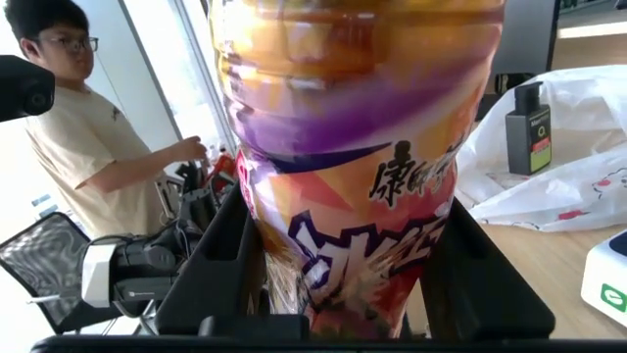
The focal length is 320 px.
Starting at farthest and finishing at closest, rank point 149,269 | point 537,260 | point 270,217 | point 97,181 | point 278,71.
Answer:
1. point 97,181
2. point 149,269
3. point 537,260
4. point 270,217
5. point 278,71

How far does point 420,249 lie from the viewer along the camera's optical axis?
9.2 centimetres

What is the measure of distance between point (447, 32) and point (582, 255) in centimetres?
41.2

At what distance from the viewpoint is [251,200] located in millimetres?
88

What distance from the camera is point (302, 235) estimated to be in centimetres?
8.4

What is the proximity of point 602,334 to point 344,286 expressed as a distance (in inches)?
11.86

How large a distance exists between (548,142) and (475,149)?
112 millimetres

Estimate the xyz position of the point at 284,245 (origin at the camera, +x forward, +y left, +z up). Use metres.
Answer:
(0.089, 0.008, -0.019)

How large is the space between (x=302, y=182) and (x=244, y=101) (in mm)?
23

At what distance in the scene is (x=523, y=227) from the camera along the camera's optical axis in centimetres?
41.7

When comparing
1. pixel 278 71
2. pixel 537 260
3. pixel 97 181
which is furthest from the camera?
pixel 97 181

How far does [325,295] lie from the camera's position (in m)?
0.092

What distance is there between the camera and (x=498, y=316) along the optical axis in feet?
0.224

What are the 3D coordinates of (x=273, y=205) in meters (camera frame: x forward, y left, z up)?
(0.083, 0.010, -0.008)

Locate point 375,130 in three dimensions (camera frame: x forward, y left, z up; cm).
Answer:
(6.9, -1.3, 1.0)

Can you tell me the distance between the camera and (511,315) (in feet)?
0.224

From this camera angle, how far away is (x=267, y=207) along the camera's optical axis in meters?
0.084

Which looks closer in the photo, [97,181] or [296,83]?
[296,83]

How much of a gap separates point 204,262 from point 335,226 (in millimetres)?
35

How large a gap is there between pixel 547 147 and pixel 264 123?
24.63 inches

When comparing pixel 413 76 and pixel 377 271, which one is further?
pixel 377 271

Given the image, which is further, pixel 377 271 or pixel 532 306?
pixel 377 271

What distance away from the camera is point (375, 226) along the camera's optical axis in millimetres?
82
